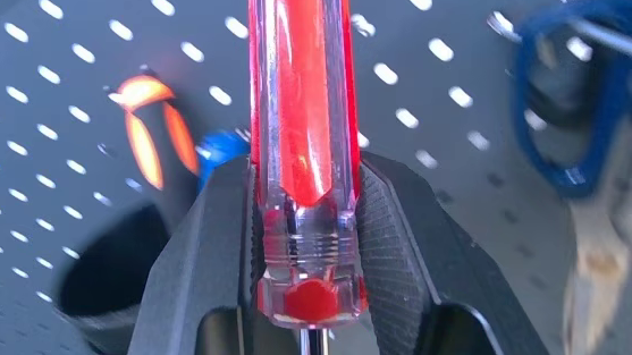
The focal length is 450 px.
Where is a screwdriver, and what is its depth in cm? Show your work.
Location: (305, 151)
Edge pixels: (251, 160), (358, 155)
Apparent size = √((358 - 251)² + (160 - 155)²) = 107 px
True size ≈ 2.2 cm
Distance from the camera = focal length · true size / apparent size = 450 · 2.2 / 107 = 9.3 cm
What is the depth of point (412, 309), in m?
0.063
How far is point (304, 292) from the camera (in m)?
0.086
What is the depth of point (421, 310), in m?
0.060
